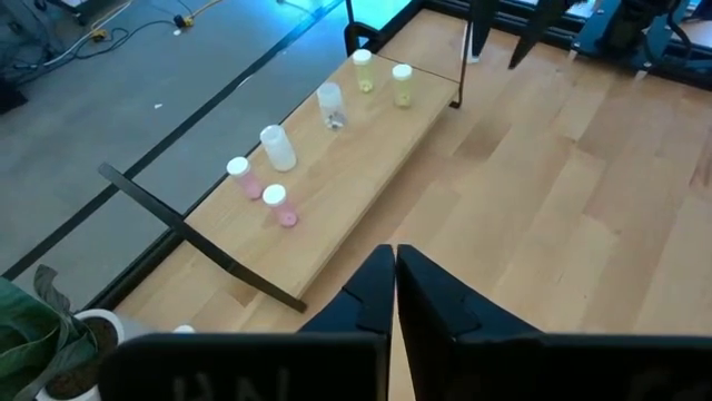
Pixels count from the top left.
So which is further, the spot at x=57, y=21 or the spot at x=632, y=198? the spot at x=57, y=21
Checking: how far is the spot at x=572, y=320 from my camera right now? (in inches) 15.8 inches
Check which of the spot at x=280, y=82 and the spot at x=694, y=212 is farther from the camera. the spot at x=280, y=82
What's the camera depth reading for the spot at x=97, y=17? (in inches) 107.3 inches
